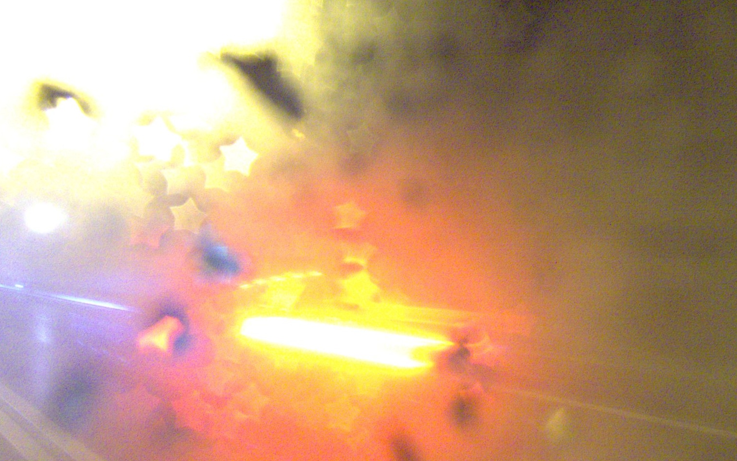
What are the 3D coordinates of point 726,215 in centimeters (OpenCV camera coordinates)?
(387, -16, 509)

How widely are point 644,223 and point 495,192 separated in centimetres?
201

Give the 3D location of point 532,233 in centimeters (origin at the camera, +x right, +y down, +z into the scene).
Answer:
(227, 4, 660)

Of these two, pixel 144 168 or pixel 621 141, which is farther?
pixel 144 168

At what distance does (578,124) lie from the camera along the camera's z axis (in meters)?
6.10

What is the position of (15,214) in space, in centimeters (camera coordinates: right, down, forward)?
(-1851, -76, 2608)

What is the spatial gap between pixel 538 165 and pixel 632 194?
4.21ft

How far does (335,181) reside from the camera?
368 inches

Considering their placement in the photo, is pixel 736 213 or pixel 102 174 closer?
pixel 736 213

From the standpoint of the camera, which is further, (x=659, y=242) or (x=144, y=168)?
(x=144, y=168)

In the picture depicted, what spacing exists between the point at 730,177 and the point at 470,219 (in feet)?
10.7

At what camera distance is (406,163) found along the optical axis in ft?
26.4

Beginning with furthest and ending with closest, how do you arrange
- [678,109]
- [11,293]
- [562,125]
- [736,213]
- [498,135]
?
[11,293] > [498,135] > [562,125] > [678,109] > [736,213]

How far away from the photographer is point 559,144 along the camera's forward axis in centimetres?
631

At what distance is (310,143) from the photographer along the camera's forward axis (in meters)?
9.61

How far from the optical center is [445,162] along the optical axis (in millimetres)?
7507

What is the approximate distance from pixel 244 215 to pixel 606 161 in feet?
26.5

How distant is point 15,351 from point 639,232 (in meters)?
9.11

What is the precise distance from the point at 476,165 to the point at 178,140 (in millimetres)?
8711

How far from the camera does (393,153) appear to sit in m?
8.25

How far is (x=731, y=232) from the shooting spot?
5.06 meters

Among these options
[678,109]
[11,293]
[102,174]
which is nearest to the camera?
[678,109]

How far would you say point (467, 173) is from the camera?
7.25 m
